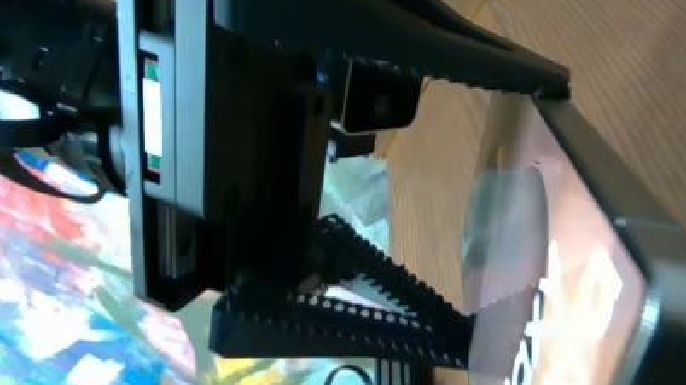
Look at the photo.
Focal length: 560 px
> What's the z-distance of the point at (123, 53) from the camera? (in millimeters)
137
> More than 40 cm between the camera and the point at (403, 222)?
yes
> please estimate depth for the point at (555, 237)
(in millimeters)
89
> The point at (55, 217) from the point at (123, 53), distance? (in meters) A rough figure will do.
0.94
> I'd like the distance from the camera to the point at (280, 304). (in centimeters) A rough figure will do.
16
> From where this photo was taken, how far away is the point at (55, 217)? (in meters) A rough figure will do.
0.97
